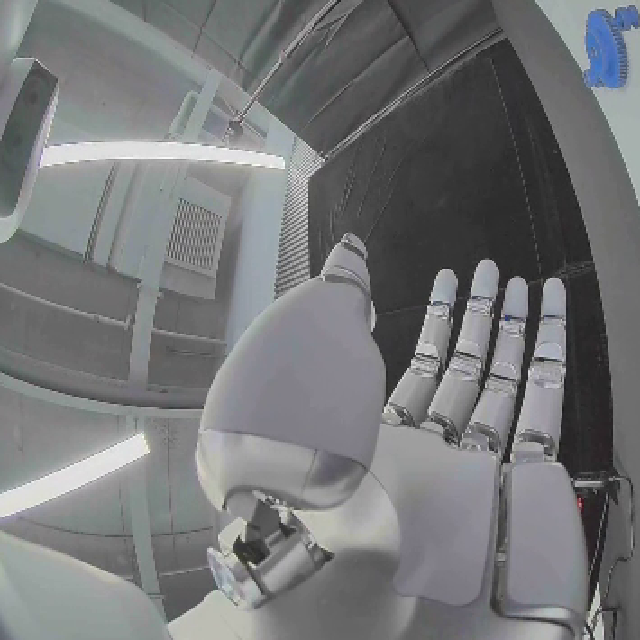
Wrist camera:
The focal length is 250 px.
what is distance of the spot at pixel (184, 316) to the camera
Give it in inches. Number only.
=> 77.2
Q: distance between the spot at pixel (514, 192) and the spot at pixel (305, 154), in inches? Number only.
=> 54.2
How far into the scene is the spot at pixel (282, 238), counting from the camera, in inches? Number only.
=> 62.1
Depth of the spot at pixel (503, 121) from the viewer, in inches? Number only.
=> 21.1
Which lies at a shorter distance from the camera: the spot at pixel (550, 109) or the spot at pixel (514, 192)?
=> spot at pixel (550, 109)
How far does the spot at pixel (550, 109) sit from the spot at pixel (282, 238), in inches? Number only.
=> 58.7
Which one is deeper in the image, the spot at pixel (305, 154) or the spot at pixel (543, 274)?
=> spot at pixel (305, 154)
